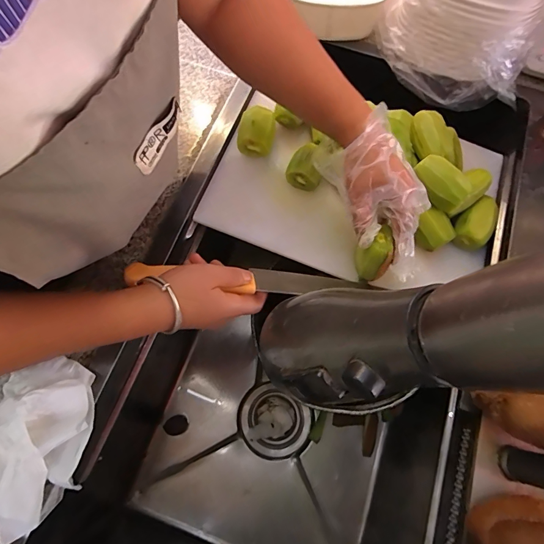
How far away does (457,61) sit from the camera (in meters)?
0.458

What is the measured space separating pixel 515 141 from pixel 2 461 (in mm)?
681

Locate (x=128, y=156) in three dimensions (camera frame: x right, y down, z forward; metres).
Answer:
(-0.108, -0.087, 0.265)

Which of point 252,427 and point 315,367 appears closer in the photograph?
point 315,367

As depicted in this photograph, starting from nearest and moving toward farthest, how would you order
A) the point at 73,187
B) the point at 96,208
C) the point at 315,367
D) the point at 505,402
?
1. the point at 315,367
2. the point at 73,187
3. the point at 96,208
4. the point at 505,402

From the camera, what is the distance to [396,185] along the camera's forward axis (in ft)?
1.139

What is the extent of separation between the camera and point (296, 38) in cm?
34.1

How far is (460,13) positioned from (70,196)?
1.568ft

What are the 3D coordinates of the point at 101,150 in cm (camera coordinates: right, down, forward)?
(-11.2, -8.0, 23.4)

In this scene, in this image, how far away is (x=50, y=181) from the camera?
20.9cm

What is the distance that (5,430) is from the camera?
0.297 metres

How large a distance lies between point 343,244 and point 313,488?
1.181 feet

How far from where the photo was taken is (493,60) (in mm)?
446

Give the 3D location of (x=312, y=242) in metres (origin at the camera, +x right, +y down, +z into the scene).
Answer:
(0.050, -0.037, 0.440)

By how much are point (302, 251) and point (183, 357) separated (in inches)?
10.85

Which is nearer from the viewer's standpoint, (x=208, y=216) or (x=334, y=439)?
(x=208, y=216)

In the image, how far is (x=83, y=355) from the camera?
1.192 feet

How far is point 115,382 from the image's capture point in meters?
0.407

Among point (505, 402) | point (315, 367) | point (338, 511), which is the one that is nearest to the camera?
point (315, 367)

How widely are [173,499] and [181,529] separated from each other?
0.039m

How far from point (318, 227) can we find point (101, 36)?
30.1cm

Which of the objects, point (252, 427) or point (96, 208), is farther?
point (252, 427)

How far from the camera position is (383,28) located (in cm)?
50.2
